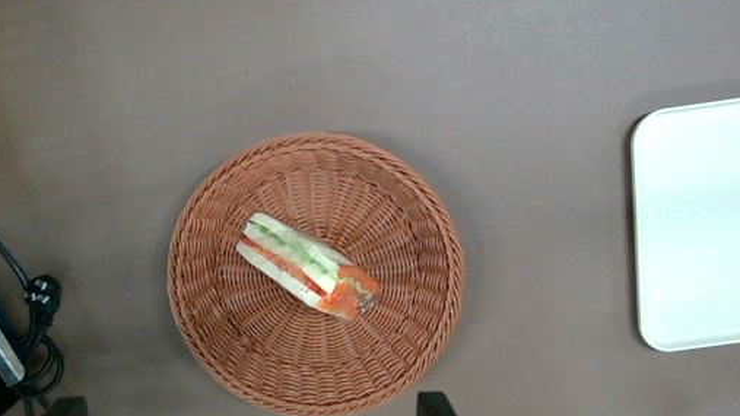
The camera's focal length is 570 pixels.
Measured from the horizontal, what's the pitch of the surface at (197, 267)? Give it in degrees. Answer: 56 deg
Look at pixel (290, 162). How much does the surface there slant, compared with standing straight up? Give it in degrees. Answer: 35 deg
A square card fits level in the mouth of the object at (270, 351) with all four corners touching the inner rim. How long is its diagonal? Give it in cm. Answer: 27.3 cm
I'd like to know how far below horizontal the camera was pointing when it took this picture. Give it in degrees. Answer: 79 deg
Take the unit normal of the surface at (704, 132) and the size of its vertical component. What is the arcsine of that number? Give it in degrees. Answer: 89 deg
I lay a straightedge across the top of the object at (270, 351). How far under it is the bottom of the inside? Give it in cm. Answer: 4.2 cm
